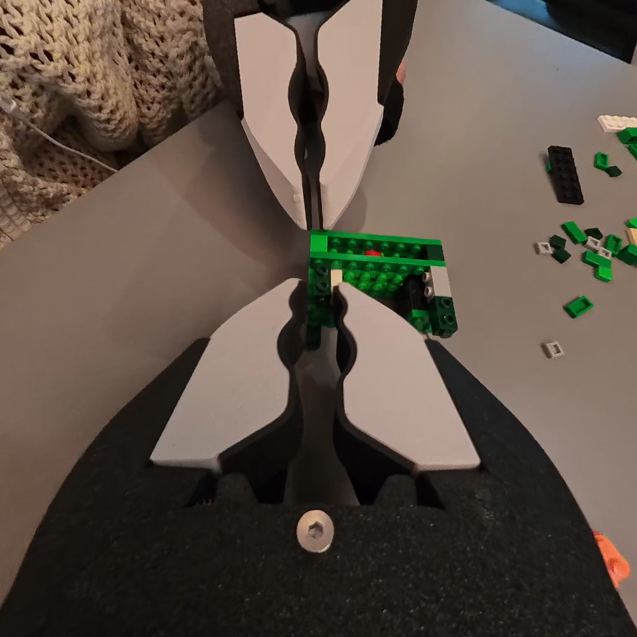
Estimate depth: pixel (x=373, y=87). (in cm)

About 13.1 centimeters.

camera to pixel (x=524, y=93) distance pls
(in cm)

I'd estimate 27.0 centimeters.

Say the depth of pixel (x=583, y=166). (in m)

It's 0.240 meters away.

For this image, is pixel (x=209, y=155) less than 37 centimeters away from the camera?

yes

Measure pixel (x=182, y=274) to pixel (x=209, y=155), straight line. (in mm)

I get 91 millimeters.

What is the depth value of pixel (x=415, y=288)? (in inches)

Somewhere near 6.0 inches.

